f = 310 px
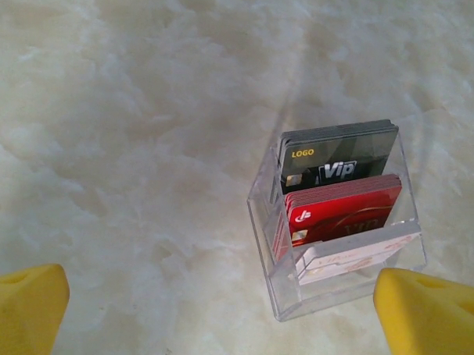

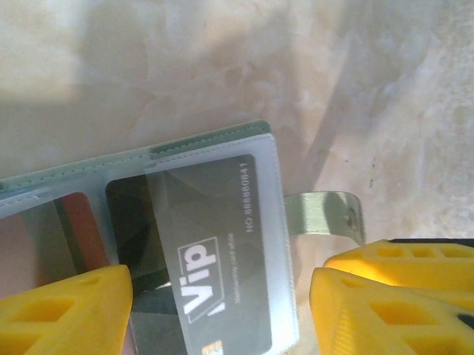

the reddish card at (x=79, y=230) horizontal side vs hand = left
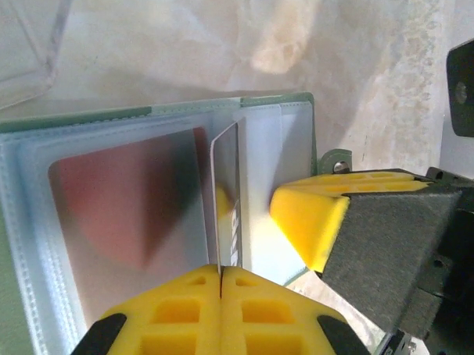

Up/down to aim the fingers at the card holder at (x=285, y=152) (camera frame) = up
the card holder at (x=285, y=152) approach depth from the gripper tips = 8 cm
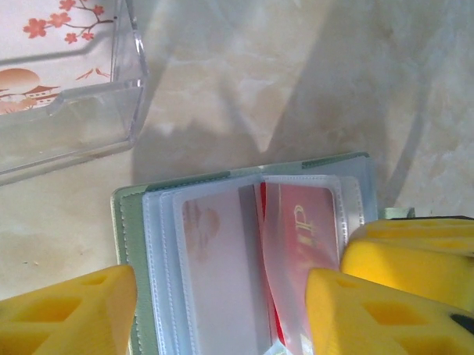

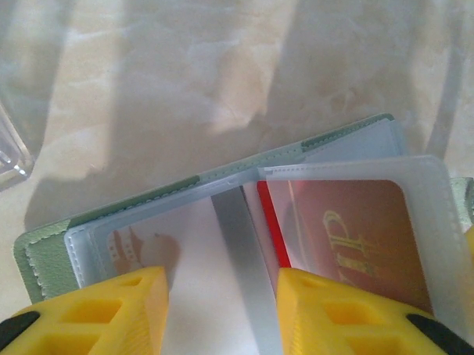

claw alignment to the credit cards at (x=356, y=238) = right: 3 cm; up: 3 cm
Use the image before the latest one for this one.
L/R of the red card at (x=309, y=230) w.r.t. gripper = right
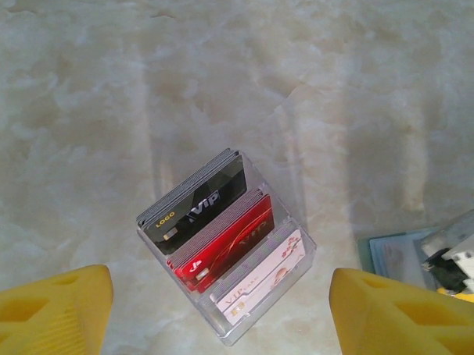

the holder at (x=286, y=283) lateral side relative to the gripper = right
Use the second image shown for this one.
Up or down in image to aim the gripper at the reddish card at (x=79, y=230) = up
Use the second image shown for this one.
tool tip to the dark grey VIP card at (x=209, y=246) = 2 cm
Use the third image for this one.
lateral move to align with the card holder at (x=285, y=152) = right: 3 cm
